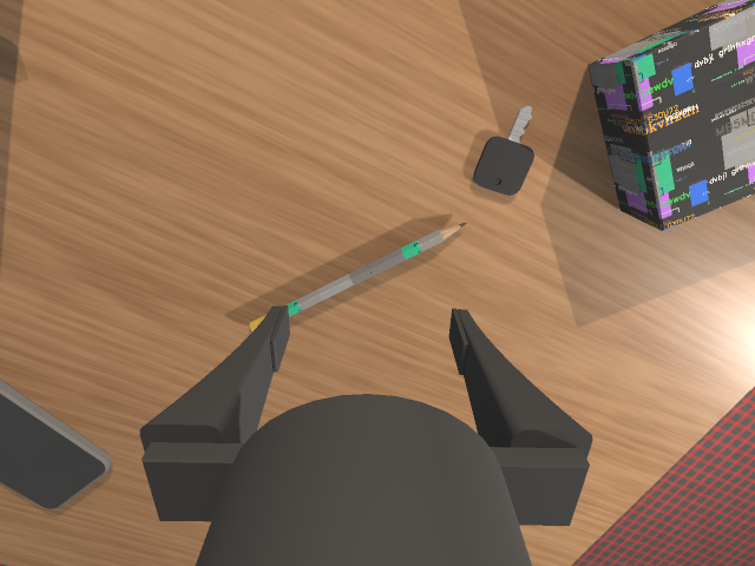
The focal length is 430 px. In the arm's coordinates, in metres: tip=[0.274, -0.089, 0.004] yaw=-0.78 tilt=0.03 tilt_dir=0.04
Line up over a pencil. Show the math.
Pencil: at (367, 271)
Where the gripper would land: (368, 250)
Offset right in the image ≈ -0.001 m
Offset up in the image ≈ -0.011 m
Image right, in the arm's axes = (cos(yaw), sin(yaw)) = (cos(-0.78), sin(-0.78)) = (0.711, -0.703)
Image up, in the arm's axes = (-sin(yaw), cos(yaw)) = (0.703, 0.711)
Move = offset right × image right + offset up × image up = -0.001 × (0.711, -0.703) + (-0.011) × (0.703, 0.711) = (-0.008, -0.007) m
New position = tip + move = (0.274, -0.089) + (-0.008, -0.007) = (0.266, -0.096) m
Length of the move = √((-0.008)² + (-0.007)²) = 0.011 m
Lined up before moving (within 0.02 m)? 0.011 < 0.02, so yes
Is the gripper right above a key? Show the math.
Key: at (506, 159)
Where the gripper would land: (368, 250)
Offset right in the image ≈ 0.073 m
Offset up in the image ≈ 0.054 m
Image right, in the arm's axes = (cos(yaw), sin(yaw)) = (cos(-0.78), sin(-0.78)) = (0.711, -0.703)
Image up, in the arm's axes = (-sin(yaw), cos(yaw)) = (0.703, 0.711)
Move = offset right × image right + offset up × image up = 0.073 × (0.711, -0.703) + 0.054 × (0.703, 0.711) = (0.090, -0.013) m
New position = tip + move = (0.274, -0.089) + (0.090, -0.013) = (0.364, -0.102) m
Length of the move = √(0.090² + (-0.013)²) = 0.091 m
Lined up (within 0.02 m)? 0.091 ≥ 0.02, so no
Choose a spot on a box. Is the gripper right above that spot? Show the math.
Box: at (736, 103)
Where the gripper would land: (368, 250)
Offset right in the image ≈ 0.160 m
Offset up in the image ≈ 0.085 m
Image right, in the arm's axes = (cos(yaw), sin(yaw)) = (cos(-0.78), sin(-0.78)) = (0.711, -0.703)
Image up, in the arm's axes = (-sin(yaw), cos(yaw)) = (0.703, 0.711)
Move = offset right × image right + offset up × image up = 0.160 × (0.711, -0.703) + 0.085 × (0.703, 0.711) = (0.174, -0.052) m
New position = tip + move = (0.274, -0.089) + (0.174, -0.052) = (0.448, -0.141) m
Length of the move = √(0.174² + (-0.052)²) = 0.182 m
Lined up (within 0.02 m)? 0.182 ≥ 0.02, so no
